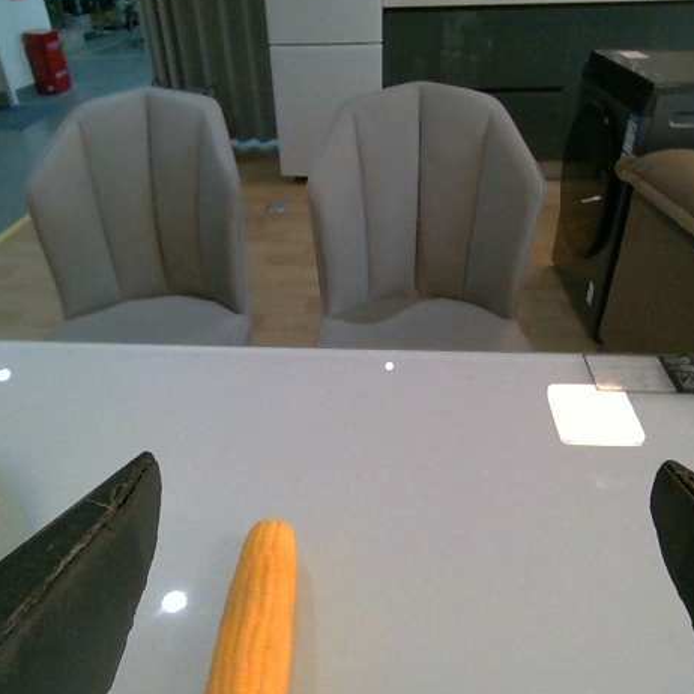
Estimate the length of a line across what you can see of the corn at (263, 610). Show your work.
Real size ~ 4.5 cm
Endpoints: (226, 607), (293, 614)
Size in the image = sqrt((293 - 226)**2 + (614 - 607)**2) = 67 px
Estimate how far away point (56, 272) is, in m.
1.263
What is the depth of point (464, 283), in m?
1.300
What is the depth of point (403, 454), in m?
0.599
